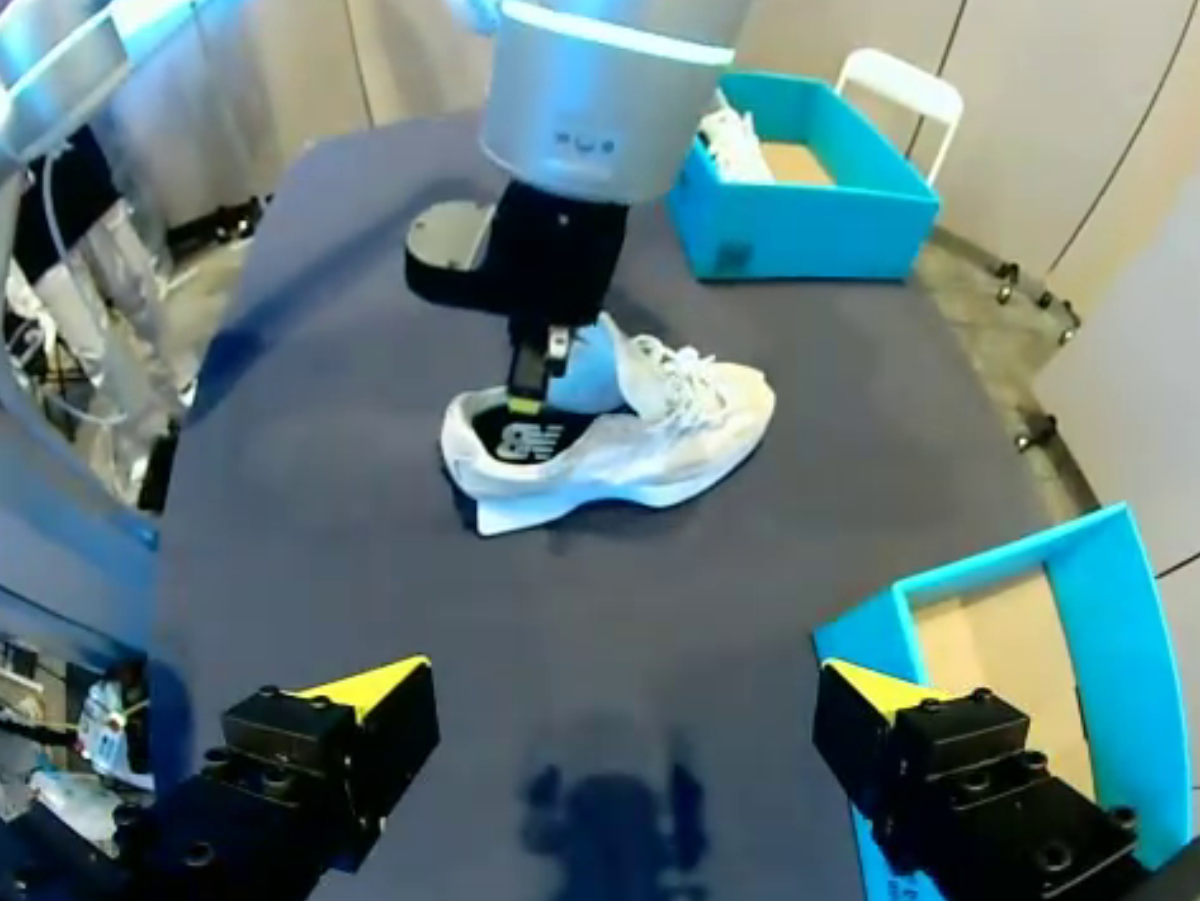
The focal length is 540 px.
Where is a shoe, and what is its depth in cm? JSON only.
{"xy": [648, 422], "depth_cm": 38.4}
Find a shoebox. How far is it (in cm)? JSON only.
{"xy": [1046, 623], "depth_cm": 41.2}
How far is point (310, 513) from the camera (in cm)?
44.1
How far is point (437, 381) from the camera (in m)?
0.52
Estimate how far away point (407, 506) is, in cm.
45.1
